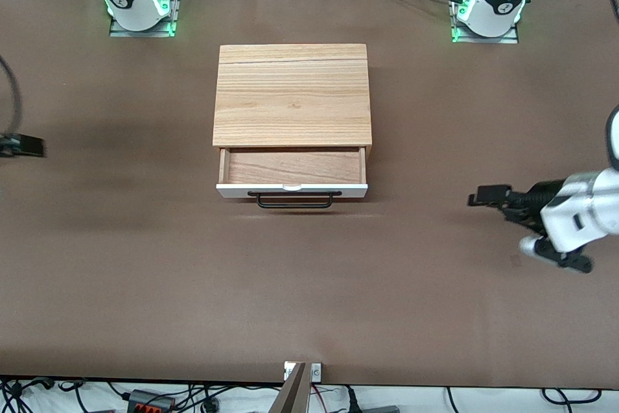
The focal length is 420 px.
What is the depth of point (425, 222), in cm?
108.0
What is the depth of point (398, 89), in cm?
120.3
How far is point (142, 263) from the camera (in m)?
1.047
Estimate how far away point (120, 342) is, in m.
0.988
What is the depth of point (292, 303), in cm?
101.5
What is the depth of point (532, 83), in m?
1.210
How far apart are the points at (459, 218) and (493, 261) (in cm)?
13.2
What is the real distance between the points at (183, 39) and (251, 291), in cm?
76.6
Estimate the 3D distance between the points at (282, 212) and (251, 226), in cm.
8.6
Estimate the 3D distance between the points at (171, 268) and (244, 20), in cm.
75.4
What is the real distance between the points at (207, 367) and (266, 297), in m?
0.201
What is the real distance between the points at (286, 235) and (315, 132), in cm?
29.2
